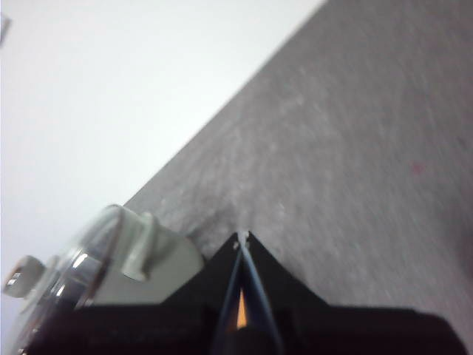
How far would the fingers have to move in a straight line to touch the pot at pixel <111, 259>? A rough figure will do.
The pot at pixel <111, 259> is 24 cm away.
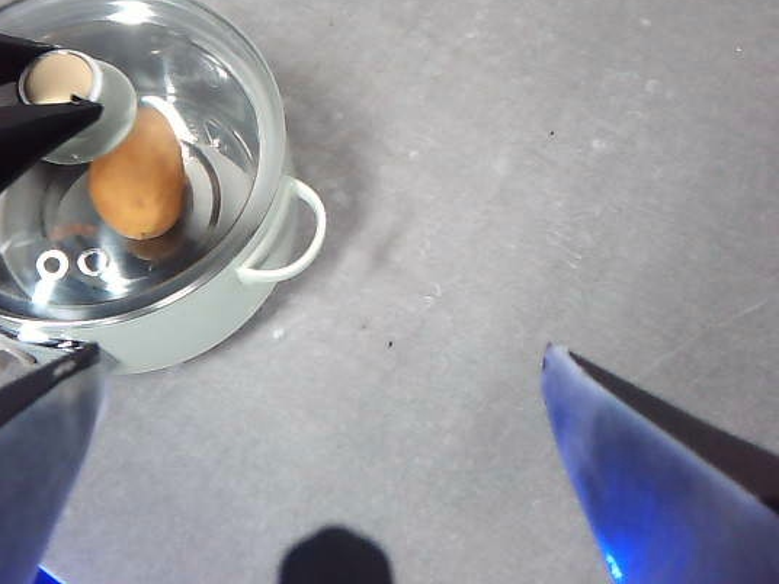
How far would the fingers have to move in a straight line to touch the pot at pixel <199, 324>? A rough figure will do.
The pot at pixel <199, 324> is 30 cm away.
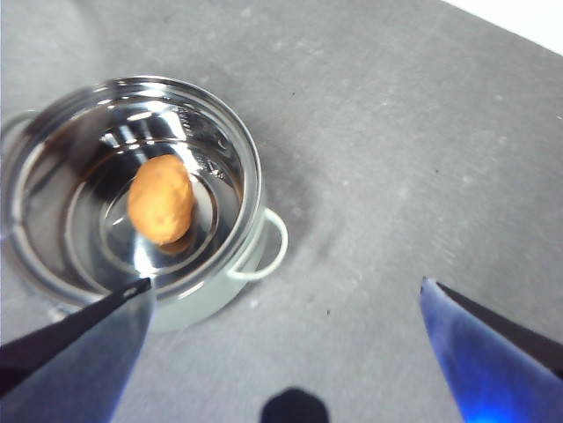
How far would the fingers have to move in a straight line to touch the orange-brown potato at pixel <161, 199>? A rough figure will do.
The orange-brown potato at pixel <161, 199> is 29 cm away.
